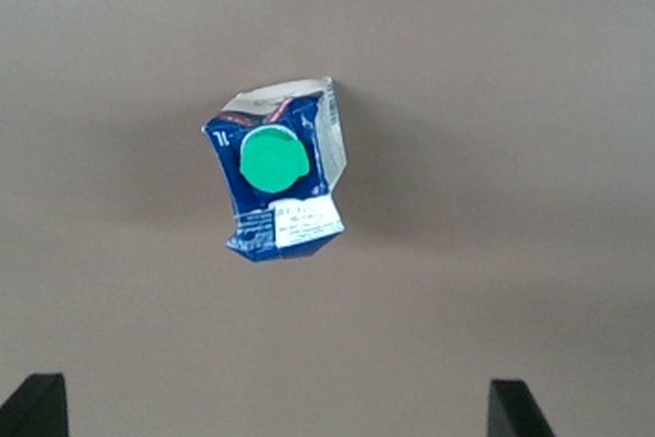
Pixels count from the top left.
[request] Say the move that gets the fingers lined up with the green cap. Report lengths in inches.
[reply] 0.6 inches to the left, 0.9 inches up
[request] find the forward offset of the green cap from the fingertips along the gripper's axis
Report lengths in inches.
[reply] about 8.1 inches
